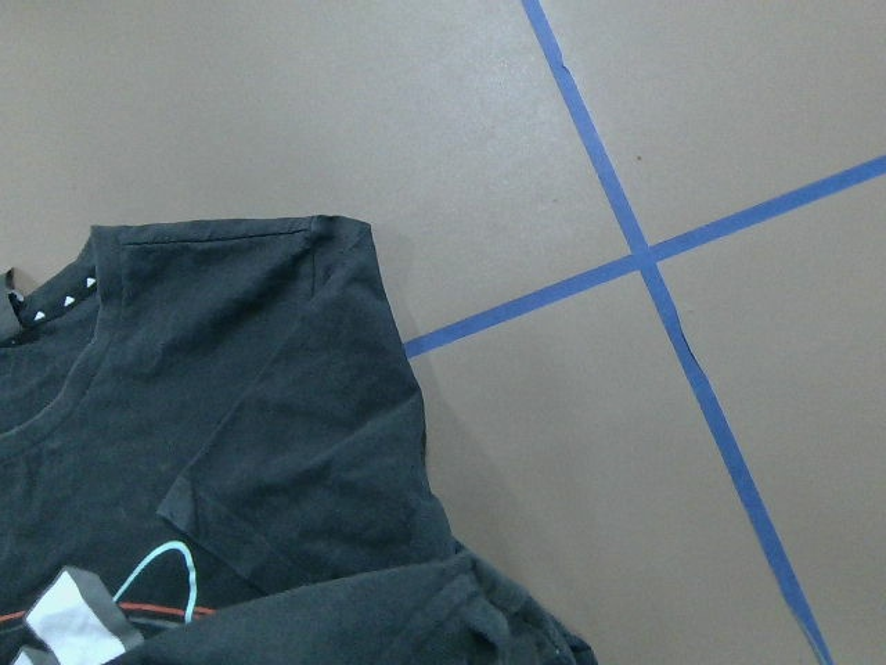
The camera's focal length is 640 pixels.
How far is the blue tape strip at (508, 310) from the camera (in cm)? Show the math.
True size ≈ 13.5 cm
Edges: (406, 350), (634, 261)
Size in the image = sqrt((634 - 406)^2 + (350 - 261)^2) = 245 px
Depth = focal length * true size / size in the image = 640 * 13.5 / 245 = 35.3 cm
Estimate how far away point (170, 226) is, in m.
0.38
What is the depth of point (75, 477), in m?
0.36
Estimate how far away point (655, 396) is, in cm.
33.7
